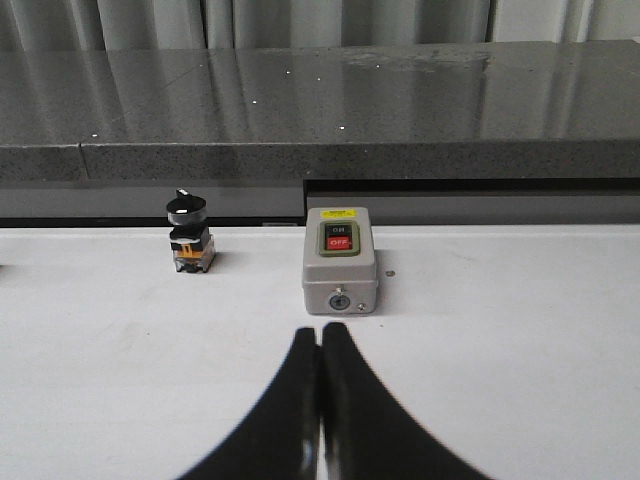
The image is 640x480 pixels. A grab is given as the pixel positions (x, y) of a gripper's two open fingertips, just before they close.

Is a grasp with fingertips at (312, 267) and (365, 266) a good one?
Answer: No

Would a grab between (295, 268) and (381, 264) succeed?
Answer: Yes

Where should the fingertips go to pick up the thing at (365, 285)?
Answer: [[293, 263], [384, 263]]

